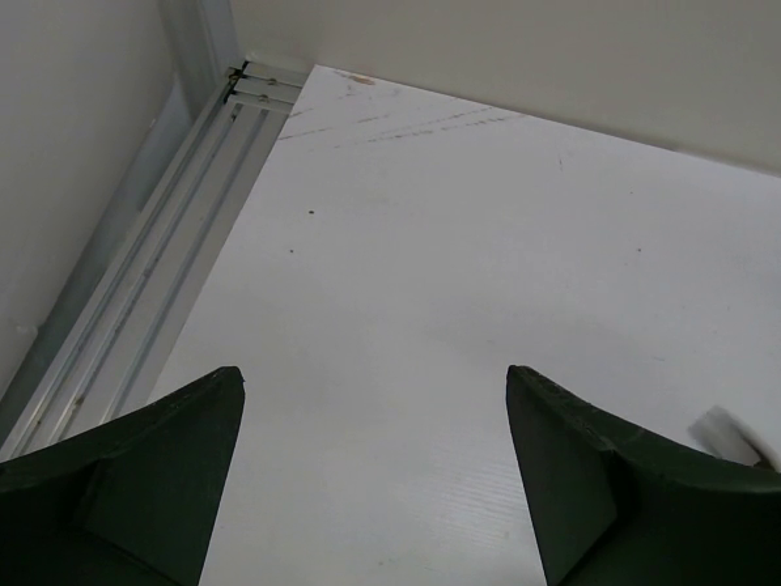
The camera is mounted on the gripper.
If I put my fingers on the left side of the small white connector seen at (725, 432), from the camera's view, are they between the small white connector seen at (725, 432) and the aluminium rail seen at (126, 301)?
yes
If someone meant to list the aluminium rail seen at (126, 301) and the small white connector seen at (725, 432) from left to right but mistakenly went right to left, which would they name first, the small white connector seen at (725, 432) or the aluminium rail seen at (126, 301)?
the small white connector
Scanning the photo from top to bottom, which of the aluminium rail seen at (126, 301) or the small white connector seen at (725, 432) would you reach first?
the aluminium rail
